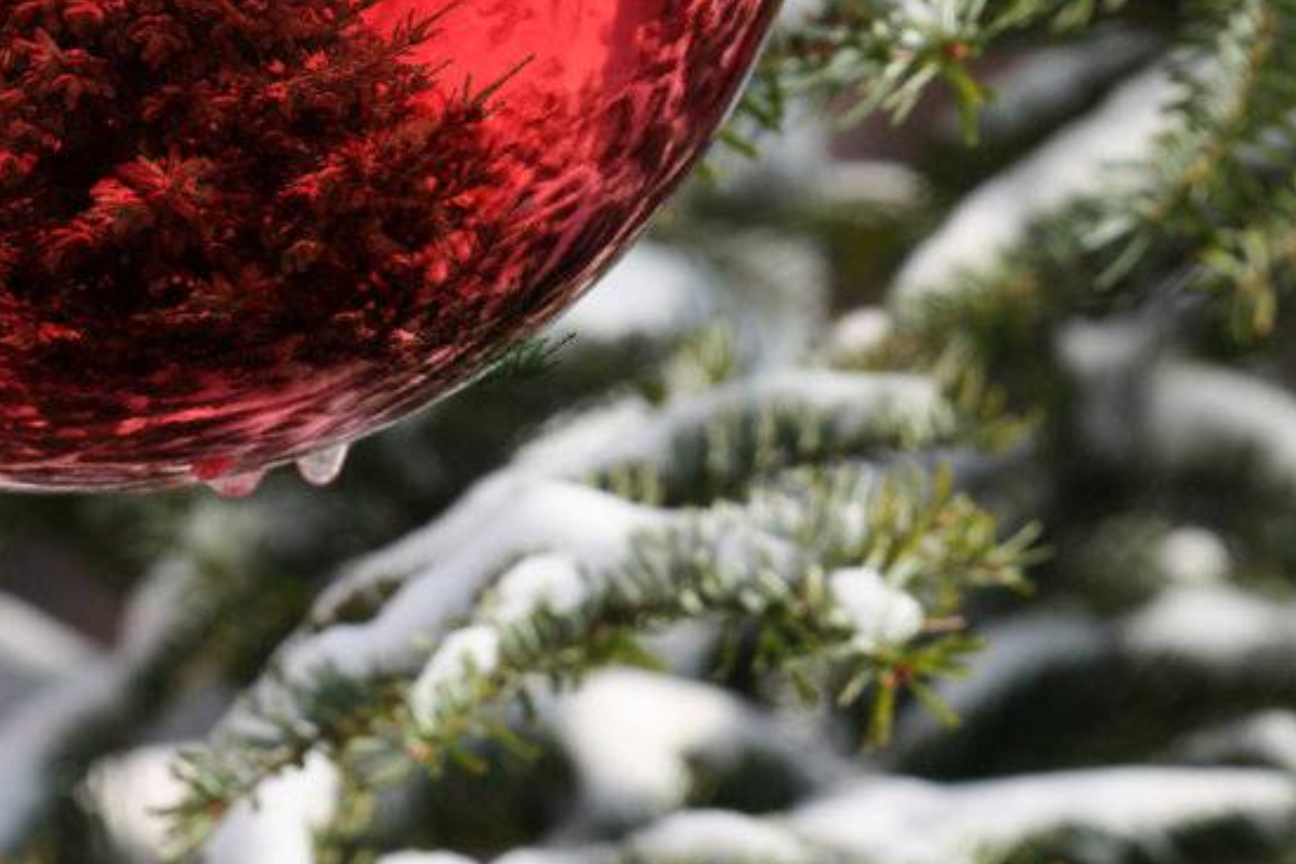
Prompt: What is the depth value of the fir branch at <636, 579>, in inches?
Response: 23.0 inches

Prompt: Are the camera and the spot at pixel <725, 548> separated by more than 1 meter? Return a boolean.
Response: false

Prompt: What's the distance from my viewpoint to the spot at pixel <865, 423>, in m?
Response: 0.630 meters

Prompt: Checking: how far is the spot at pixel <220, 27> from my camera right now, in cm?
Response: 45.6 centimeters

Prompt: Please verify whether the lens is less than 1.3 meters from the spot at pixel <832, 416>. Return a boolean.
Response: true

